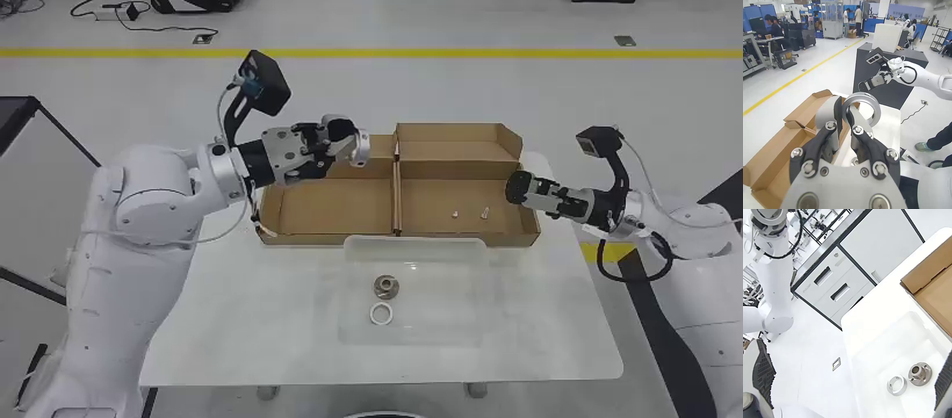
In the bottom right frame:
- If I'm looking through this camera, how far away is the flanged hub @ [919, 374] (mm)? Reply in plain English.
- Relative to the camera, the flanged hub @ [919, 374] sits at a depth of 422 mm.
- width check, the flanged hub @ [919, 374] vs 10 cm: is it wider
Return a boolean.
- false
